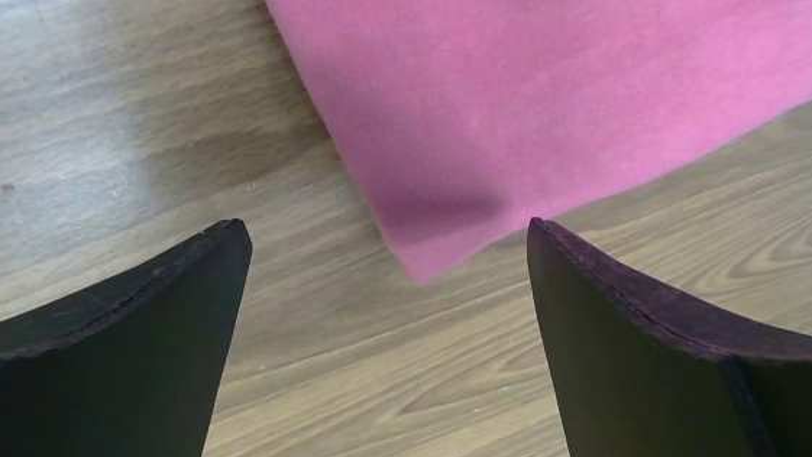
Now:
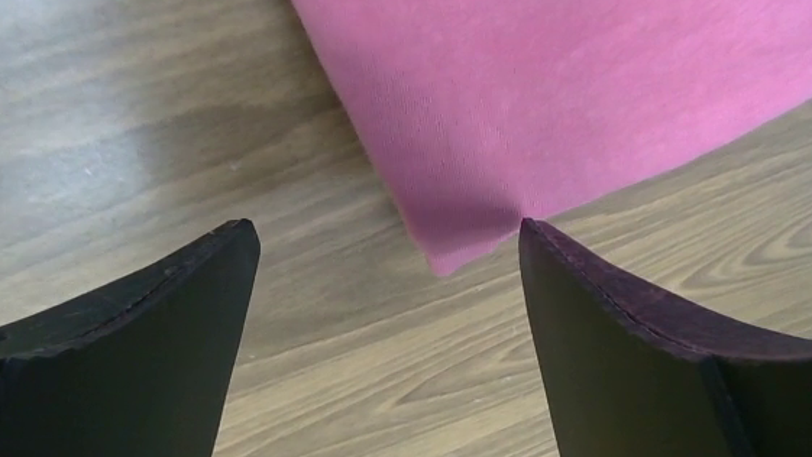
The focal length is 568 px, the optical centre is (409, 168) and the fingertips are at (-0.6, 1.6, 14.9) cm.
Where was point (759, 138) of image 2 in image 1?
[736, 158]
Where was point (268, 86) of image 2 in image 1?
[282, 113]
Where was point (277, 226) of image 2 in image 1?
[290, 242]
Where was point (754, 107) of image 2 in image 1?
[716, 128]
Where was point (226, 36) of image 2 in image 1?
[245, 68]
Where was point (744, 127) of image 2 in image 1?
[707, 146]
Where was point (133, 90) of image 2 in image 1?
[157, 118]
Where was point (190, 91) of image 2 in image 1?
[210, 118]
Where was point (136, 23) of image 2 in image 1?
[162, 56]
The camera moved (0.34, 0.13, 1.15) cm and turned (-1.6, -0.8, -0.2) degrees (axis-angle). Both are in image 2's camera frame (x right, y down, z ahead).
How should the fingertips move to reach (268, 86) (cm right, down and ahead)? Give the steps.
Match in image 1: (282, 113)
Lens distortion: small
Corrected for the turn = (282, 113) rotated by (1.6, 0.8, 0.2) degrees = (290, 97)
Parallax in x = 290 − 268 = 22 px
Pixels from centre = 290 − 409 = -119 px
Depth = (focal length × move right − pixels from centre × move ahead) ÷ parallax = (568 × 0.34 − (-119) × 1.15) ÷ 22 = (193.12 − (-136.85)) ÷ 22 = 329.97 ÷ 22 = 15.0 cm
Right of the camera = (x − centre x) × depth ÷ focal length = (268 − 409) × 15.0 ÷ 568 = -3.7 cm
Down from the camera = (y − centre y) × depth ÷ focal length = (86 − 168) × 15.0 ÷ 568 = -2.2 cm
From the fingertips = (right, down, depth) − fingertips = (-3.7, -2.2, 15.0) − (-0.6, 1.6, 14.9) = (-3.1, -3.8, 0.1) cm
If I closed now, would that point be between the fingertips? no
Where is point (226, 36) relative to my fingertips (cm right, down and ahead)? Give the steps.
Match in image 1: (245, 68)
Lens distortion: small
Corrected for the turn = (245, 68) rotated by (1.6, 0.8, 0.2) degrees = (253, 51)
Parallax in x = 253 − 226 = 27 px
Pixels from centre = 253 − 409 = -156 px
Depth = (focal length × move right − pixels from centre × move ahead) ÷ parallax = (568 × 0.34 − (-156) × 1.15) ÷ 27 = (193.12 − (-179.4)) ÷ 27 = 372.52 ÷ 27 = 13.8 cm
Right of the camera = (x − centre x) × depth ÷ focal length = (226 − 409) × 13.8 ÷ 568 = -4.4 cm
Down from the camera = (y − centre y) × depth ÷ focal length = (36 − 168) × 13.8 ÷ 568 = -3.2 cm
From the fingertips = (right, down, depth) − fingertips = (-4.4, -3.2, 13.8) − (-0.6, 1.6, 14.9) = (-3.8, -4.8, -1.1) cm
If I closed now, would that point be between the fingertips? no
